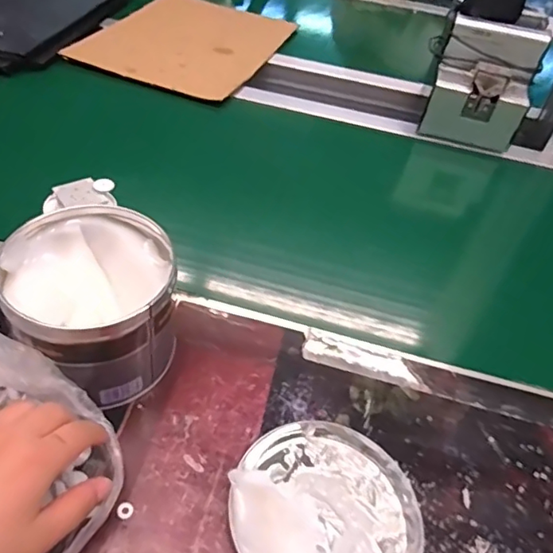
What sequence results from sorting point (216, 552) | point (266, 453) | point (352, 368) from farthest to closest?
point (352, 368)
point (266, 453)
point (216, 552)

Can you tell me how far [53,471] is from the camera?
0.982 feet

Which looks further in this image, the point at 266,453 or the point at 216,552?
the point at 266,453

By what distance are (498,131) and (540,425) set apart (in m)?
0.445

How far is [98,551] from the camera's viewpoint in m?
0.346

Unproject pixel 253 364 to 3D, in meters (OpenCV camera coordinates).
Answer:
(-0.021, 0.075, 0.460)

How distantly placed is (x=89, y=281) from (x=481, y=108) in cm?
57.7

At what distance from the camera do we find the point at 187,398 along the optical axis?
0.426 metres

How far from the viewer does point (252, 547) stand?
348 mm

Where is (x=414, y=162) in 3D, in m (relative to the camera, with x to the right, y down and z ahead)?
(0.207, -0.173, 0.829)

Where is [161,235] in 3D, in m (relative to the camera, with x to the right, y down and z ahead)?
(-0.093, -0.033, 0.425)

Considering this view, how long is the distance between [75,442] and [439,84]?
647mm

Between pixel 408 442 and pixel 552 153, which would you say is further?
pixel 552 153

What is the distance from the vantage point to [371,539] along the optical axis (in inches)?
14.68

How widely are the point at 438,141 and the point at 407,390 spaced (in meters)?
0.455

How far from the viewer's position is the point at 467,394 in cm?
47.4

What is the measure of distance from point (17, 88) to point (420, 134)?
59.7 cm

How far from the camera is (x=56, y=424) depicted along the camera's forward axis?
0.319 metres

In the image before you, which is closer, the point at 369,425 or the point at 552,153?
the point at 369,425

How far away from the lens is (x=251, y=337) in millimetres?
479

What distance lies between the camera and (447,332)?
105.0cm

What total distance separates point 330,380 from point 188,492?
15.0cm

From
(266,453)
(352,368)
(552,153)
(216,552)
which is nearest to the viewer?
(216,552)
